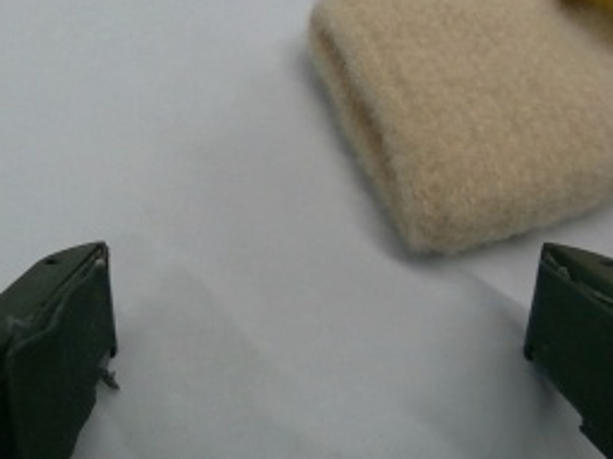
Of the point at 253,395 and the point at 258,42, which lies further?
the point at 258,42

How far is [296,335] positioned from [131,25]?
0.335 ft

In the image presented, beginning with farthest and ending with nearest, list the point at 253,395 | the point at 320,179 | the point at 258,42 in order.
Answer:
the point at 258,42 → the point at 320,179 → the point at 253,395

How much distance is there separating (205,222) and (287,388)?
41 millimetres

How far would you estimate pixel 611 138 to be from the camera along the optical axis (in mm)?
107

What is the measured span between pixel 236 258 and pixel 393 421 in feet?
0.15

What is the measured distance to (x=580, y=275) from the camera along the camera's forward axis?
7.9 centimetres

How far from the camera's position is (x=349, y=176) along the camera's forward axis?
0.12 metres

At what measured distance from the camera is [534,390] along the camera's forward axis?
10.2 centimetres

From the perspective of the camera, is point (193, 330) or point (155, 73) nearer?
point (193, 330)

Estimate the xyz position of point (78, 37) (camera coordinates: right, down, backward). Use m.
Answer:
(-0.064, -0.054, -0.144)

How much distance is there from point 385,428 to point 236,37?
109 mm

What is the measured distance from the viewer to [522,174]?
0.10 metres

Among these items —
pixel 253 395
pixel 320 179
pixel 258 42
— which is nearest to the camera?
pixel 253 395

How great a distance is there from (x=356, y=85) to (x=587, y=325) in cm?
6.9

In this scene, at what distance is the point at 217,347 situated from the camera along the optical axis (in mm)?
102

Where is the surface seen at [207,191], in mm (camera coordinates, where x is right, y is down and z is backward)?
(-23, -9, -121)

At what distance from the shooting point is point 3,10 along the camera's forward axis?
148 millimetres

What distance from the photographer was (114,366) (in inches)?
3.91

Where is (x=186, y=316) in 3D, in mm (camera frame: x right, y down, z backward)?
(-25, 18, -105)

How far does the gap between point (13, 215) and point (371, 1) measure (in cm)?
9.7

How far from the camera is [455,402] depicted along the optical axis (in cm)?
10.0
